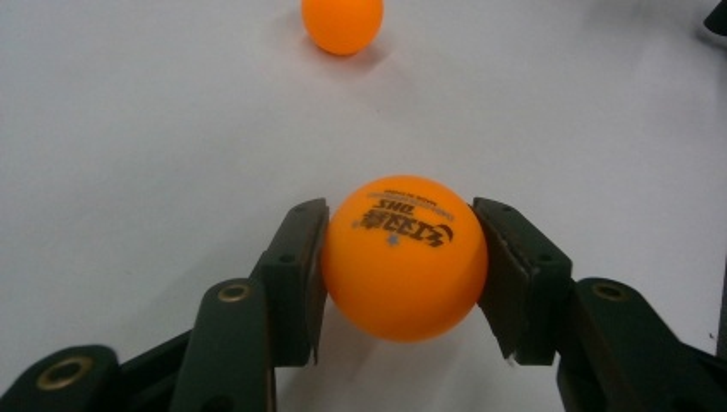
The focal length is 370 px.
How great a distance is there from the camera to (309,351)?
74 millimetres

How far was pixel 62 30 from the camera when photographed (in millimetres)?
162

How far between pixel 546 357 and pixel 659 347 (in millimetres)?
24

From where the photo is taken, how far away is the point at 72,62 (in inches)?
6.03

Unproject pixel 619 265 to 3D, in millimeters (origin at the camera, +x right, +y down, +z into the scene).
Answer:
(106, 25, 151)

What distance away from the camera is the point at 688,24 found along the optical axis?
30.1 cm

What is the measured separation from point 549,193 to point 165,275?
6.13 inches

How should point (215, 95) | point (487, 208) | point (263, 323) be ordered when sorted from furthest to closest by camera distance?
1. point (215, 95)
2. point (487, 208)
3. point (263, 323)

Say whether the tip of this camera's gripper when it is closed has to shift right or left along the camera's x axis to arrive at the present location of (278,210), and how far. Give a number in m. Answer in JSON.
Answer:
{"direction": "left", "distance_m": 0.041}

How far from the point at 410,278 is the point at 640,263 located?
13.4 cm

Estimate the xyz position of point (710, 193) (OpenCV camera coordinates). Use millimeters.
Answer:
(179, -6, 189)

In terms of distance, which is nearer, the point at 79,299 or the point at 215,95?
the point at 79,299

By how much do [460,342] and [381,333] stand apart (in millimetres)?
51

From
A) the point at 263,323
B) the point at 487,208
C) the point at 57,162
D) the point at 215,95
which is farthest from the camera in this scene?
the point at 215,95

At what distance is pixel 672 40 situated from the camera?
0.279 meters

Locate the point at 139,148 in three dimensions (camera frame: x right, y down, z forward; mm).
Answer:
(-82, -21, 137)

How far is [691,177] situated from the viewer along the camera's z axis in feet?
0.634

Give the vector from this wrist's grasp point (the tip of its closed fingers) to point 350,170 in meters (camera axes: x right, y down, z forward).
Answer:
(-0.015, -0.021, 0.038)

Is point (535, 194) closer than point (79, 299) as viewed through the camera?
No

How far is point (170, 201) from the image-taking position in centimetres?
12.8

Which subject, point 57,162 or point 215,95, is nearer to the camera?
point 57,162

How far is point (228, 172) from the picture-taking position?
139 millimetres

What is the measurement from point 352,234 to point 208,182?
77 millimetres

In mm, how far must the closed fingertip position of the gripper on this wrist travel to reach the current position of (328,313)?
35

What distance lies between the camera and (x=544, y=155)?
17.8 centimetres

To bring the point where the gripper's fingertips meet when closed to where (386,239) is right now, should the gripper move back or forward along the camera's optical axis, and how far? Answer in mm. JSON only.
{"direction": "back", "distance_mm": 35}
